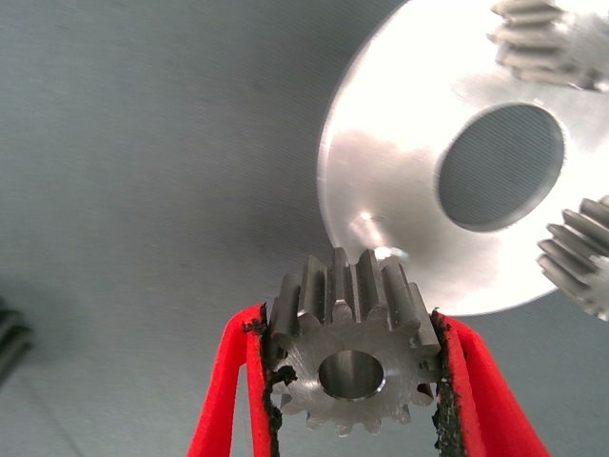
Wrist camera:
Q1. If you read the image row by row starting at the top edge, which of the small gear at (352, 327) or the smaller gear at (553, 42) comes up first?
A1. the smaller gear

Q2. To increase the gap between the smaller gear at (553, 42) and the small gear at (352, 327) by moving only the smaller gear at (553, 42), do I sweep it left or right in the image?
A2. right

Q3. If the small gear at (352, 327) were moved slightly rightward in the frame, would it get farther from the smaller gear at (553, 42) in the image?
A3. no

Q4. If your eyes travel up the frame, which of the small gear at (352, 327) or the smaller gear at (553, 42) is the final one they meet?
A4. the smaller gear

